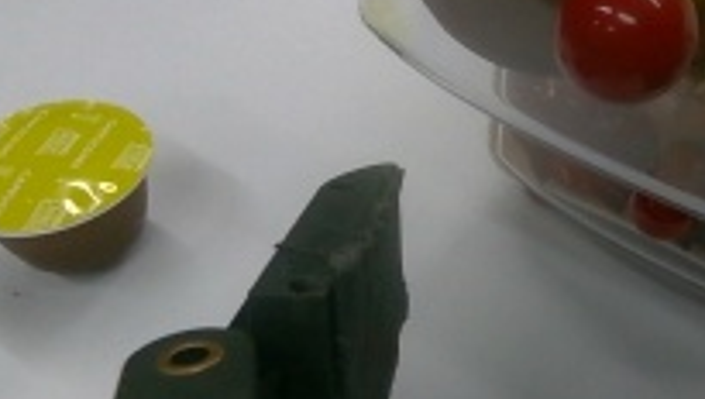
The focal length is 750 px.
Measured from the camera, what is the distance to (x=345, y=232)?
86 mm

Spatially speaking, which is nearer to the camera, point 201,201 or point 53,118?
point 53,118

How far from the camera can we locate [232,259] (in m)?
0.24

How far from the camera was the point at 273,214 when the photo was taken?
25.6 centimetres

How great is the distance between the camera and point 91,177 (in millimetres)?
221

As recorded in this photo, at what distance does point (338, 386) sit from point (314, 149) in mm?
203

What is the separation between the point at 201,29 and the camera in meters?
0.33

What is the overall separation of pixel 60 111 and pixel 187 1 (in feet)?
0.40

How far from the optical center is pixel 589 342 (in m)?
0.21

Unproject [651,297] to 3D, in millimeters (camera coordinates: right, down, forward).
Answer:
(93, 31, 220)

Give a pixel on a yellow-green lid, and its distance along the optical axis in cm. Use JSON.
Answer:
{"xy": [46, 166], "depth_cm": 22.5}

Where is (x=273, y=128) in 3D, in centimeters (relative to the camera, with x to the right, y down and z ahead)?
(-2.8, -2.6, 28.5)

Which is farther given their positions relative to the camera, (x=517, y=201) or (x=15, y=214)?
(x=517, y=201)

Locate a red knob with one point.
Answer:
[627, 25]

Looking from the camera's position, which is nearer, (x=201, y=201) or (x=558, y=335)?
(x=558, y=335)

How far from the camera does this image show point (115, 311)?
0.771 feet

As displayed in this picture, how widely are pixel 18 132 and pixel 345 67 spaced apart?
0.399 ft

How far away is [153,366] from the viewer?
0.07 meters

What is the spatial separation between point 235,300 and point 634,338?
0.391 feet
